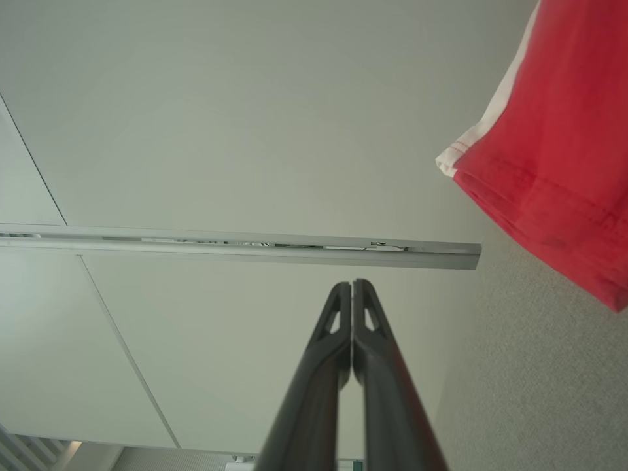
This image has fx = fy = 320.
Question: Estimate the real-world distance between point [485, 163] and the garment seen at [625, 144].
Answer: Approx. 7 cm

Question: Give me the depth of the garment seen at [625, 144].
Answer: Approx. 11 cm

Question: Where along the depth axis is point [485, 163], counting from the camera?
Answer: Approx. 18 cm

